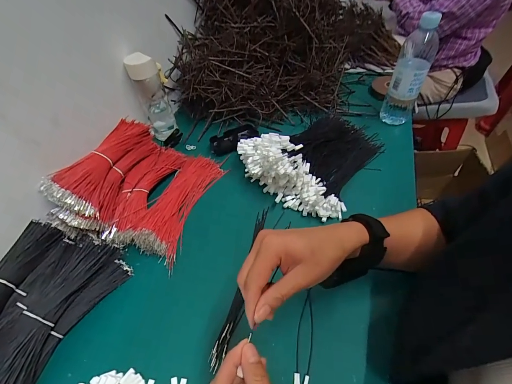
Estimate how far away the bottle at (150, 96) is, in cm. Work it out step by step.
Edge pixels: (134, 52), (170, 135)
Actual size ~ 20.3 cm
Apparent size = sqrt((170 - 134)**2 + (135 - 52)**2) = 90 px
Focal length ~ 270 px
Depth = focal length * actual size / apparent size = 270 * 20.3 / 90 = 60.9 cm
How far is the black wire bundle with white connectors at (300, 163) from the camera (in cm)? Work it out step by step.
Edge pixels: (236, 145), (346, 210)
Actual size ~ 24.8 cm
Apparent size = sqrt((346 - 236)**2 + (210 - 145)**2) = 128 px
Depth = focal length * actual size / apparent size = 270 * 24.8 / 128 = 52.3 cm
